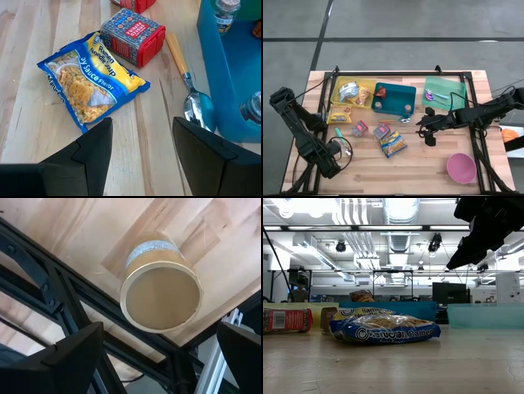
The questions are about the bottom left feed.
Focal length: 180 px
What's the left/right, up/down, in/out move that gets the jaws onto the round cardboard tube at (159, 282) in centimetres? Leave out the unit. Positive means right and up and forward.
Answer: (-0.1, 2.5, 1.5)
